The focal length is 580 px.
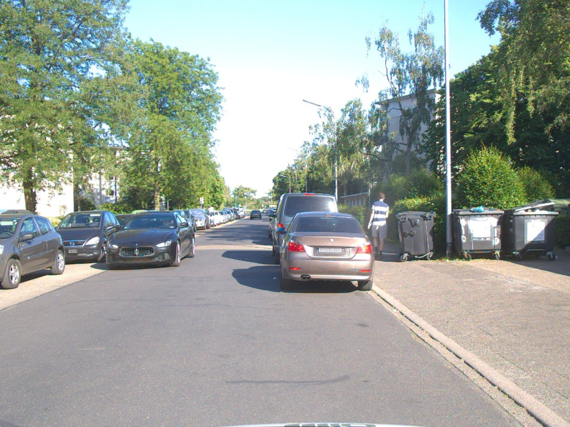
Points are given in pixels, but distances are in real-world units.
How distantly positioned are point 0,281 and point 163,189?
66.8 metres

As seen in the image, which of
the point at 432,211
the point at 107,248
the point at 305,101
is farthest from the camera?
the point at 305,101

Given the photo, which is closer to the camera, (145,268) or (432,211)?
(145,268)

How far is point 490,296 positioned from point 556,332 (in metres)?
2.65

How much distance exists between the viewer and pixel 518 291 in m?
9.78

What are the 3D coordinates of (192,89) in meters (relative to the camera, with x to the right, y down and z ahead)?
(-11.60, -14.82, 72.13)

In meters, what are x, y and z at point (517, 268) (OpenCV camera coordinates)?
(5.29, 1.19, 12.98)

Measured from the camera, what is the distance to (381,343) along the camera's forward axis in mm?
6628

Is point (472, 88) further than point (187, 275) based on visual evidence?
Yes

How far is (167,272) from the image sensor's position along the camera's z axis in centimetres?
1421

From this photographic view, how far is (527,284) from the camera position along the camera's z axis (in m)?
10.5

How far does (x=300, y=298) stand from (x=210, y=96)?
218 ft

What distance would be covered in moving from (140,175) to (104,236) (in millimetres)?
54340

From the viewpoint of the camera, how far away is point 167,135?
2679 inches

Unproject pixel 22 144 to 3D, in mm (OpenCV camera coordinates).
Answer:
(-12915, -3258, 28706)

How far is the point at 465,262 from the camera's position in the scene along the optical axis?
48.7 ft

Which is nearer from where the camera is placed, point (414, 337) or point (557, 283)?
point (414, 337)

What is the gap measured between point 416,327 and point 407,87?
36.1 meters

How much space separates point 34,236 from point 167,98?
197 ft

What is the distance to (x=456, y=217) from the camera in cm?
1547

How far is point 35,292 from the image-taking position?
1127 cm

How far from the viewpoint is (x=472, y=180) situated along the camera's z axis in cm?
1617

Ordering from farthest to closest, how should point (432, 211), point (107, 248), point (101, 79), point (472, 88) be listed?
point (472, 88)
point (101, 79)
point (107, 248)
point (432, 211)
